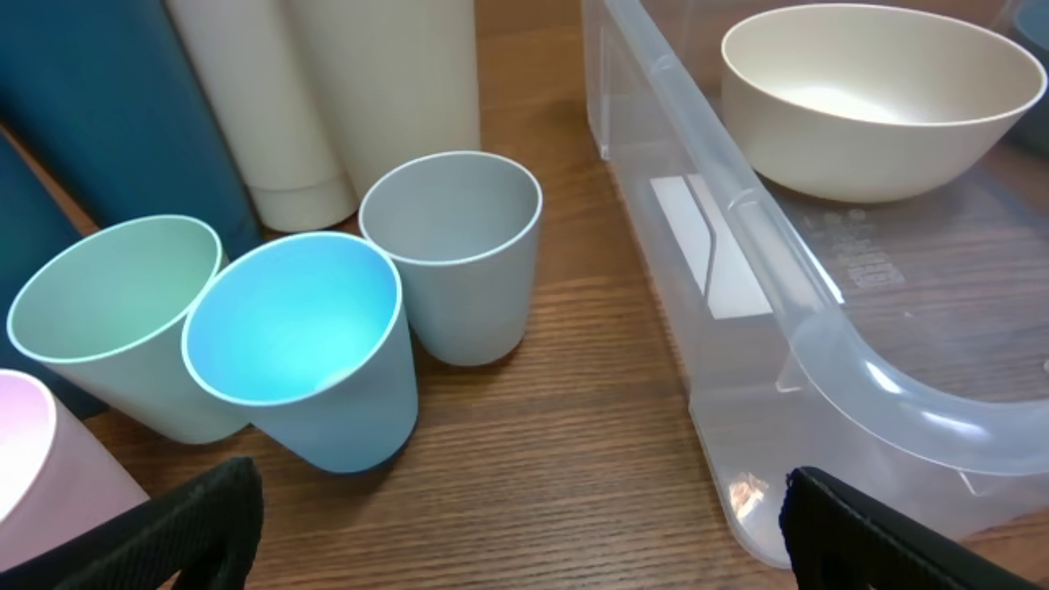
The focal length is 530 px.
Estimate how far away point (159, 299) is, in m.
0.240
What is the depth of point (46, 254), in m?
0.220
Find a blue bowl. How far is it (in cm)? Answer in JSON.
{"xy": [297, 346], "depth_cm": 23.1}
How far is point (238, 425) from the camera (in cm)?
24.2
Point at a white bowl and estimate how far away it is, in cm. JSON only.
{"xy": [876, 92], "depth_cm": 36.8}
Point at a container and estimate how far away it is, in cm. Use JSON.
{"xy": [825, 336], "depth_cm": 11.3}
